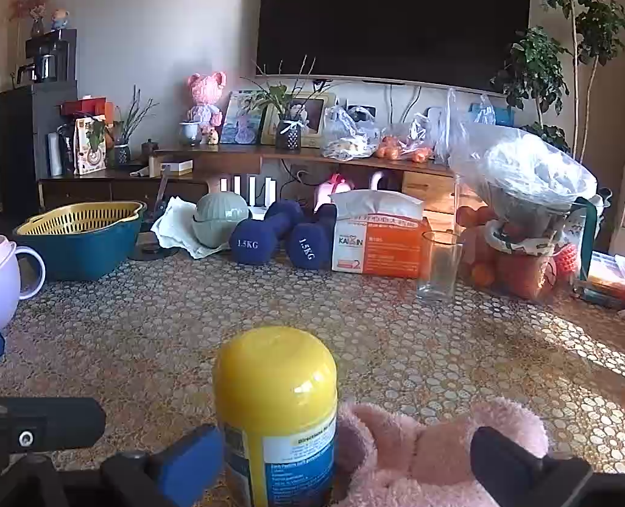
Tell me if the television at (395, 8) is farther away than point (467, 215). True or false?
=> True
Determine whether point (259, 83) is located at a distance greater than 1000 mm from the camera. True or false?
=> True
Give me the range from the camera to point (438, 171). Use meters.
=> About 1.709 m
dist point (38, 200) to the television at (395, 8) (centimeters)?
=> About 216.7 cm
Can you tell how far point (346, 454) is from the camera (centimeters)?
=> About 24.3 cm
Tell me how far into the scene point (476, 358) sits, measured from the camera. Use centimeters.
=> About 41.3 cm
